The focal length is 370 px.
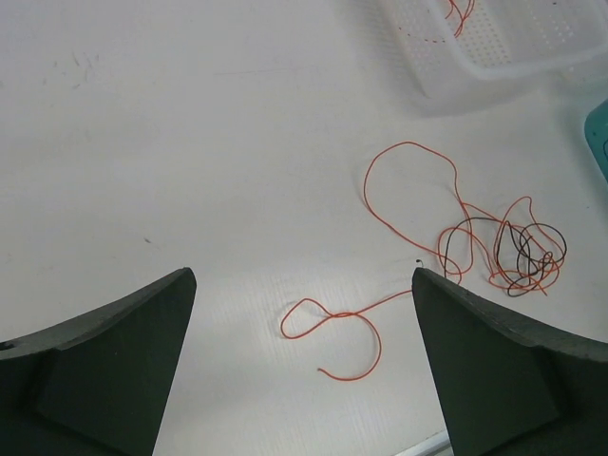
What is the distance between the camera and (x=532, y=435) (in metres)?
0.069

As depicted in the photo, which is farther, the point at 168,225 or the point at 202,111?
the point at 202,111

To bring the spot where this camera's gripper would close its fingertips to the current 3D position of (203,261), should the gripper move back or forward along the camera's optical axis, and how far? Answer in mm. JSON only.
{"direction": "forward", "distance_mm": 222}

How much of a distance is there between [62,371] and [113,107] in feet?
1.264

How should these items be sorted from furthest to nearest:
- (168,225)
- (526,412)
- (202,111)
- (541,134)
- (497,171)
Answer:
(541,134) > (497,171) > (202,111) > (168,225) > (526,412)

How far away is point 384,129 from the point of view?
46.3 cm

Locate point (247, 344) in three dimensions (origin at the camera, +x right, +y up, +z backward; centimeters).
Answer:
(-4.3, -10.5, -36.2)

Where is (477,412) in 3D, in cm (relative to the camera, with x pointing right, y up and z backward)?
(4.7, -4.4, -9.2)

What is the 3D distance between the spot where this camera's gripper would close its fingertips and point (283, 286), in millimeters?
237

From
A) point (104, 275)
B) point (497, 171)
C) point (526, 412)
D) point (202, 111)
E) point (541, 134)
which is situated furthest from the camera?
point (541, 134)

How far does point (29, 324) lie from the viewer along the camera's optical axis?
12.76 inches

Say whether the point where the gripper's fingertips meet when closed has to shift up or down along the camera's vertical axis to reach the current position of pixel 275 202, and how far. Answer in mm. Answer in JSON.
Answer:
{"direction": "up", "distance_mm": 54}

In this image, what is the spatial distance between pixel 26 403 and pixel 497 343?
0.093m

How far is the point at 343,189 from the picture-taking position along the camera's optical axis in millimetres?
428

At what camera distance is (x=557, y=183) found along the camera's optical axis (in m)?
0.511

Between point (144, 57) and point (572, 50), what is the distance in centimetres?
56.0

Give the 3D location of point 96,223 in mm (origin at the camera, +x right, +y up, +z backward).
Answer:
(-187, 13, -357)

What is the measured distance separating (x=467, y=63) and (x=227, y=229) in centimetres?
30.9

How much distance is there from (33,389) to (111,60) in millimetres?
431

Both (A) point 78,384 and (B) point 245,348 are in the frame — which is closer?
(A) point 78,384

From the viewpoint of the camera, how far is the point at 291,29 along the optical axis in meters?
0.468

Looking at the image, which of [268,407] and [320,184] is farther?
[320,184]

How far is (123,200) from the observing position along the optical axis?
36.8 centimetres

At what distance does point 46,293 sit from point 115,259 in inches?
2.46

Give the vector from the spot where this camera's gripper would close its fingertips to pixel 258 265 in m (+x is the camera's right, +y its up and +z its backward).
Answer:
(-0.033, -0.012, -0.234)

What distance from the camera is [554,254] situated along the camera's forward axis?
0.480 metres

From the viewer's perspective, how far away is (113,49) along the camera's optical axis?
40.7 cm
